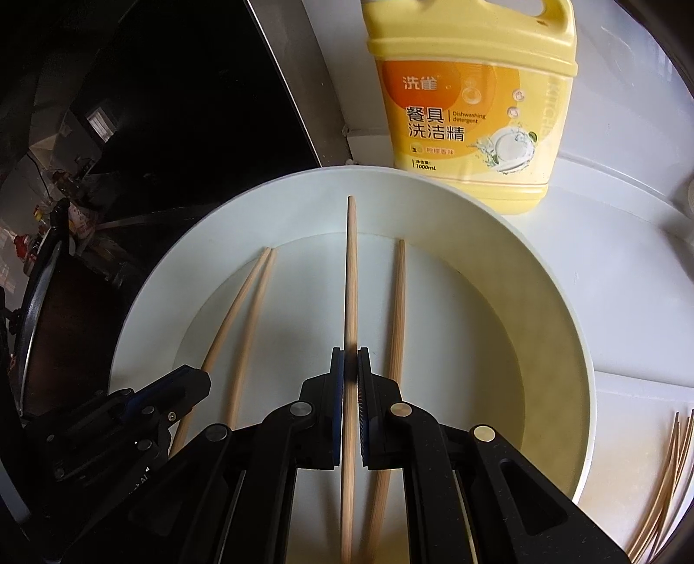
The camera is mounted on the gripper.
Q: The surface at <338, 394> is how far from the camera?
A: 86 millimetres
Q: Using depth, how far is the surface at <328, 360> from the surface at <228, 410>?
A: 81 millimetres
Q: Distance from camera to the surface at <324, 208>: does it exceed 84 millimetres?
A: yes
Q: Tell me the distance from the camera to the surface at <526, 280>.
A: 110 millimetres
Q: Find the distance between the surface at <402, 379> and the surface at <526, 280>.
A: 88 millimetres
